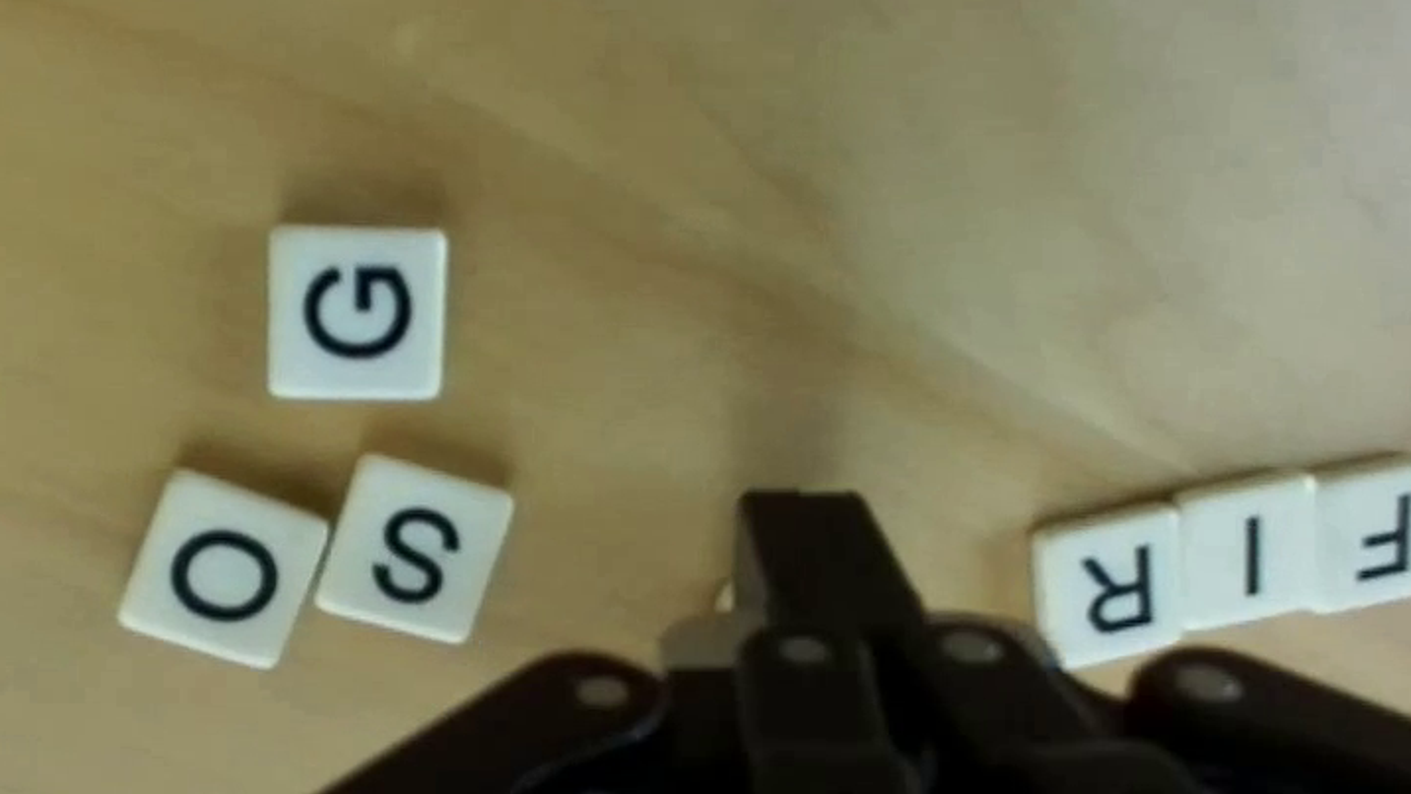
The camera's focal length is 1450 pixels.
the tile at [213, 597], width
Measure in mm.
Roughly 18 mm.
